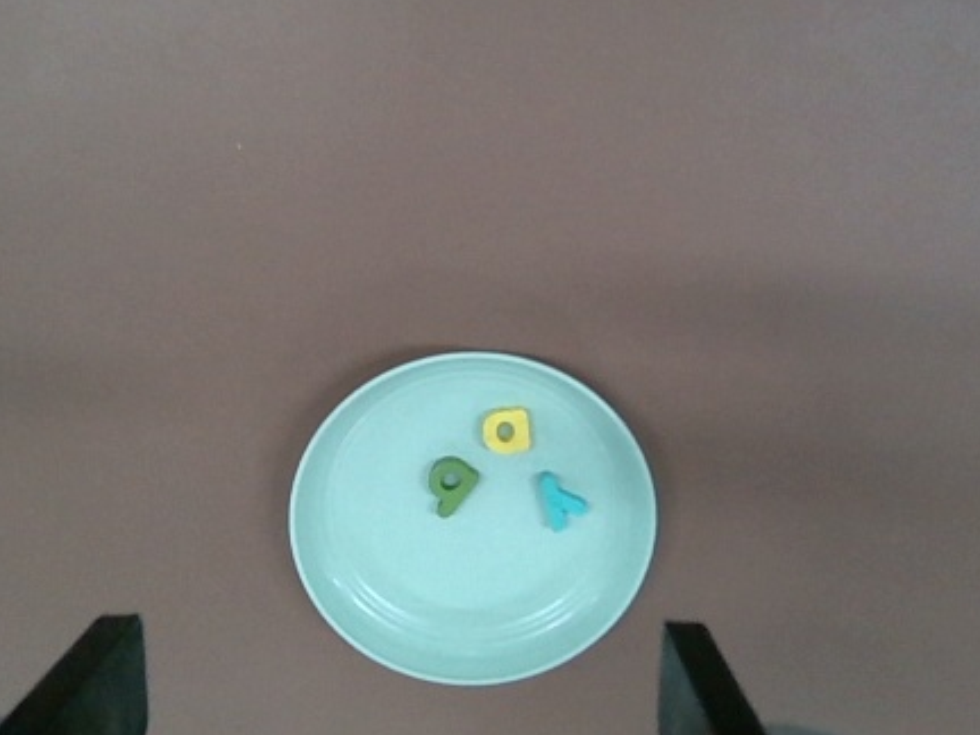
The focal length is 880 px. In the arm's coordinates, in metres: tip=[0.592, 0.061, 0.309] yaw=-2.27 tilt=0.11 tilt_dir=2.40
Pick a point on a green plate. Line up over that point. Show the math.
Green plate: at (395, 590)
Spot straight below the gripper: (444, 301)
Error right in the image ≈ -0.032 m
Error up in the image ≈ -0.170 m
Image right, in the arm's axes = (cos(yaw), sin(yaw)) = (cos(-2.27), sin(-2.27)) = (-0.644, -0.765)
Image up, in the arm's axes = (-sin(yaw), cos(yaw)) = (0.765, -0.644)
Move = error right * image right + error up * image up = -0.032 * (-0.644, -0.765) + (-0.170) * (0.765, -0.644) = (-0.109, 0.134) m
Target = tip + move = (0.592, 0.061) + (-0.109, 0.134) = (0.483, 0.195) m
Distance to move = sqrt((-0.109)^2 + 0.134^2) = 0.173 m
Lined up to begin with (within 0.02 m)? 0.173 >= 0.02, so no
